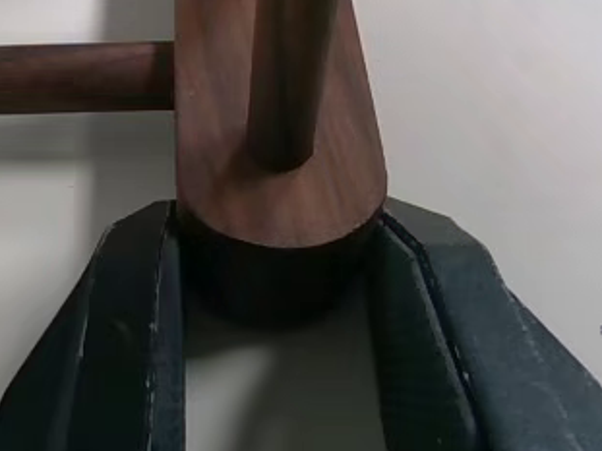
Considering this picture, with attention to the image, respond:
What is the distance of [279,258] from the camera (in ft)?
0.27

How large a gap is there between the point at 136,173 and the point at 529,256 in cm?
5.6

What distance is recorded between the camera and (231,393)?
9.5 cm

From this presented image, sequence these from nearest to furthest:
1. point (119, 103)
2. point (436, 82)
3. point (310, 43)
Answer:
point (310, 43)
point (119, 103)
point (436, 82)

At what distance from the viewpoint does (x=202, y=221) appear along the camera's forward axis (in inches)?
3.25

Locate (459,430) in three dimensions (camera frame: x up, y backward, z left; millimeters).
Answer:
(-17, -67, -13)

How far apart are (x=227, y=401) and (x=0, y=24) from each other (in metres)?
0.08

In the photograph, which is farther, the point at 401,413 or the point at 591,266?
the point at 591,266

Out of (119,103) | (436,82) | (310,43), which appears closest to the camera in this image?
(310,43)

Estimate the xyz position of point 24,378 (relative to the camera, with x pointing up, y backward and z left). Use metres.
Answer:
(-0.014, -0.067, 0.025)

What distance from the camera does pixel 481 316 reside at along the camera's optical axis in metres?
0.07

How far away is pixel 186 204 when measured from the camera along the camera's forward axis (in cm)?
8.4

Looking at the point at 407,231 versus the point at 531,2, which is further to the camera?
the point at 531,2

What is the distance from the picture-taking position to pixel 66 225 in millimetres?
105

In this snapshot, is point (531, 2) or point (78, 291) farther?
point (531, 2)

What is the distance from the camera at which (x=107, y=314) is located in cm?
7.2

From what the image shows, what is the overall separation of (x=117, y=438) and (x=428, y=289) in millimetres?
33

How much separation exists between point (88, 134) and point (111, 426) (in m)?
0.06

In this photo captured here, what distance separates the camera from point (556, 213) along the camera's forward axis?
0.374 feet

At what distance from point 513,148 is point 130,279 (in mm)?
67

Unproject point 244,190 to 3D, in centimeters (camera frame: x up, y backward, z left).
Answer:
(0.4, -8.5, 0.6)

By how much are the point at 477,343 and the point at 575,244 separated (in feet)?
0.16

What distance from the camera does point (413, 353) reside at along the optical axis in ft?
0.25
